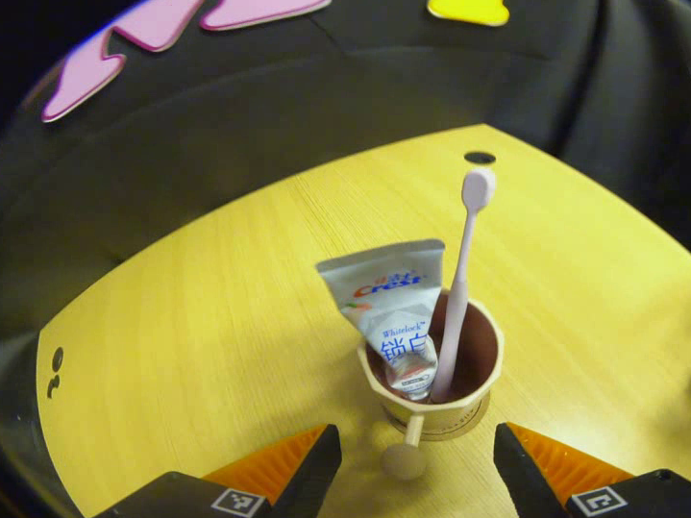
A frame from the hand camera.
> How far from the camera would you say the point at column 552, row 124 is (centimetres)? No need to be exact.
52 centimetres
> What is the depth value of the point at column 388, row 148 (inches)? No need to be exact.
20 inches
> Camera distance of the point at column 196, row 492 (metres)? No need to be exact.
0.06 metres
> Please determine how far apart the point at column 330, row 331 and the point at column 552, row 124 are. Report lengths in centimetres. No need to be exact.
68 centimetres
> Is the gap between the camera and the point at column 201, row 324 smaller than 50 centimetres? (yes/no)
Yes
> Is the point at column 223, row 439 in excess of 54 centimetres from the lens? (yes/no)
No
